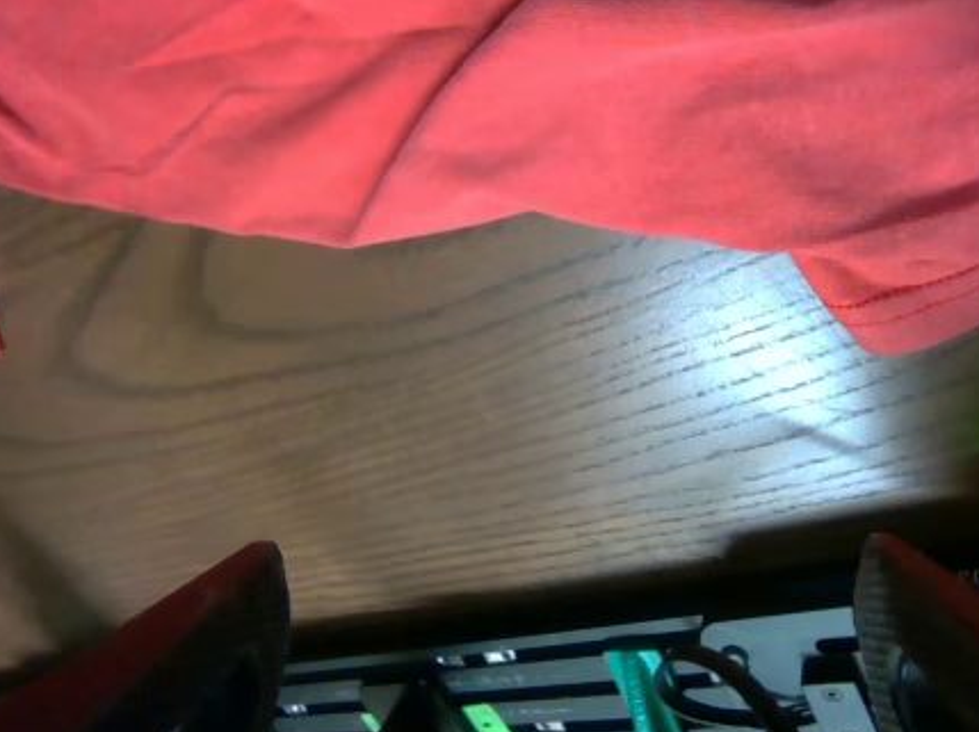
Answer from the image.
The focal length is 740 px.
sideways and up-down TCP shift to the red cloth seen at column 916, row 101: right 8.0 cm / up 4.8 cm
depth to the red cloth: 17.0 cm
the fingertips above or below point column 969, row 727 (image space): above
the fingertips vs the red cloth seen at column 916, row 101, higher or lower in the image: lower
